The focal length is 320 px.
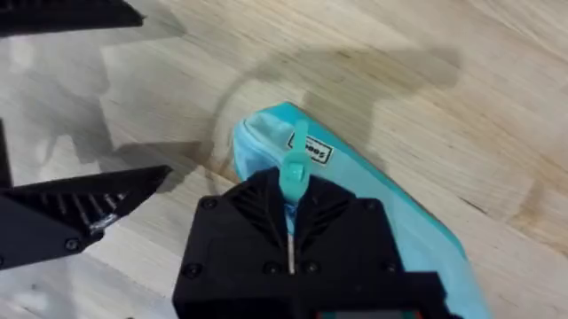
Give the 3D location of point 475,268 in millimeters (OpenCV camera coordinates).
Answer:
(171, 103, 295)

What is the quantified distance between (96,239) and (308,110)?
181mm

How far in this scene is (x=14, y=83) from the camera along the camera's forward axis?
29.1cm

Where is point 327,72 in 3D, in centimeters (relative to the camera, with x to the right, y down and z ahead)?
(3.4, -7.0, 27.3)

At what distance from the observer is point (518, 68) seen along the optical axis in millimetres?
264

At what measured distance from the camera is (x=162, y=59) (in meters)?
0.280

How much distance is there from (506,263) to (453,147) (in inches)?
4.72

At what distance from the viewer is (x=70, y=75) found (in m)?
0.287

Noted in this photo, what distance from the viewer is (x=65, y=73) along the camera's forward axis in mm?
287

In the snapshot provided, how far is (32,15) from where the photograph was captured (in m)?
0.181

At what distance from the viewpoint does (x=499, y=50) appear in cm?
26.2

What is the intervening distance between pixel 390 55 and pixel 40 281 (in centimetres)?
39.7

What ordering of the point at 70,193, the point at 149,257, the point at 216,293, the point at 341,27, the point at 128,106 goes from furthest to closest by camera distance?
the point at 149,257
the point at 128,106
the point at 341,27
the point at 70,193
the point at 216,293

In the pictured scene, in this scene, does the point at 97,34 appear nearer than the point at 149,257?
Yes

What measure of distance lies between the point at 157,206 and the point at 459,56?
29.5 centimetres

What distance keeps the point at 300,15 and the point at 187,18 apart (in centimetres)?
9.5

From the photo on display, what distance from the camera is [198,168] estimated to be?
0.967ft

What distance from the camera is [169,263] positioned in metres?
0.313

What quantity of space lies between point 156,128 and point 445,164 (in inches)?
10.06

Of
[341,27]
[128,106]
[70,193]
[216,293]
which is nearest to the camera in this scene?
[216,293]

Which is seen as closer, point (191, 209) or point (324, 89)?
point (324, 89)

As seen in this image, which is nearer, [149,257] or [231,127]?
[231,127]

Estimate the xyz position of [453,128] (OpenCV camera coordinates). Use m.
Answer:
(0.141, -0.022, 0.275)
